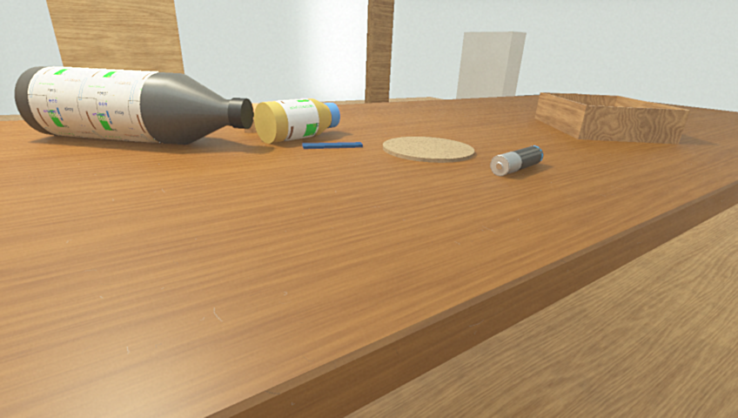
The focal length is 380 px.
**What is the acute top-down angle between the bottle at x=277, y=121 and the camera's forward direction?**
43°

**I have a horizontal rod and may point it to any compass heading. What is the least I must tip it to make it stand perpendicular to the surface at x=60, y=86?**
34°

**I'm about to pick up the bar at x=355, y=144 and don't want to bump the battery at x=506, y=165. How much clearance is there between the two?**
13.9 centimeters

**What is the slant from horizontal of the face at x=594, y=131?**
90°

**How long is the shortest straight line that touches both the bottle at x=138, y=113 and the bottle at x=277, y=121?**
1.3 centimeters

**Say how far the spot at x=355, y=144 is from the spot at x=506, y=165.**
16.1 centimeters

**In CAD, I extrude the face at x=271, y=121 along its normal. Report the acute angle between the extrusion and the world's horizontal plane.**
1°

